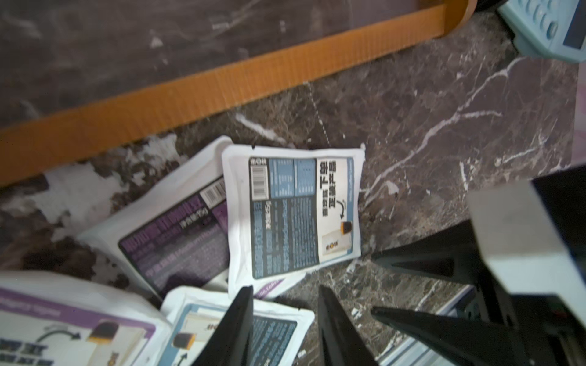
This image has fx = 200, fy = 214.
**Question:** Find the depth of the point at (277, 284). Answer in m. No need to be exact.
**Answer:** From the viewpoint of this photo, the point at (277, 284) is 0.17 m away.

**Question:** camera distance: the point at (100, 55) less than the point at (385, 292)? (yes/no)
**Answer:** Yes.

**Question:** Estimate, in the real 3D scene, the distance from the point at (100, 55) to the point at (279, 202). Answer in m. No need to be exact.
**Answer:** The point at (100, 55) and the point at (279, 202) sit about 0.13 m from each other.

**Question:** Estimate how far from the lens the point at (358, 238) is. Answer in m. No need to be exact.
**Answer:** The camera sees the point at (358, 238) at a depth of 0.19 m.

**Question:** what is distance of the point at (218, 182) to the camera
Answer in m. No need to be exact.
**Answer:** In this image, the depth of the point at (218, 182) is roughly 0.14 m.

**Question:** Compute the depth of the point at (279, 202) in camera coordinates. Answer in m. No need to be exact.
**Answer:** The point at (279, 202) is at a depth of 0.15 m.

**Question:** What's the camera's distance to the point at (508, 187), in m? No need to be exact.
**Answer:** Seen from the camera, the point at (508, 187) lies at a depth of 0.09 m.

